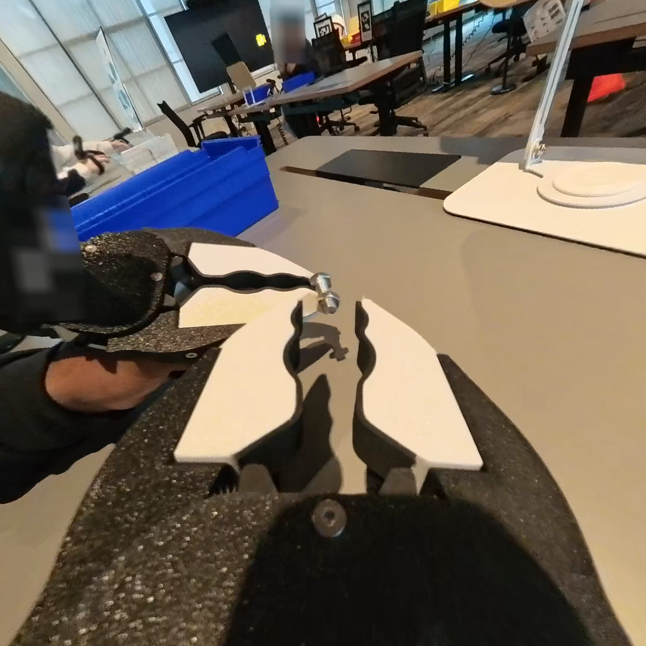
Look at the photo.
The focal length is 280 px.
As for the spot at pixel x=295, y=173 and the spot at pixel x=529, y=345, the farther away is the spot at pixel x=295, y=173.
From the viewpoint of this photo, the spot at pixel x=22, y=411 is 200 mm away.
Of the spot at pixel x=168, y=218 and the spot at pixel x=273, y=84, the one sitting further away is the spot at pixel x=273, y=84.
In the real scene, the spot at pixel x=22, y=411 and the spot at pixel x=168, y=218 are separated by 253 mm, point to point.
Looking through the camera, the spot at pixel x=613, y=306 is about 179 mm away.
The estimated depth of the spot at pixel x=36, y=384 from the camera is 195 mm.
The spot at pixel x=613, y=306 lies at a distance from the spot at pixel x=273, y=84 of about 4032 mm.
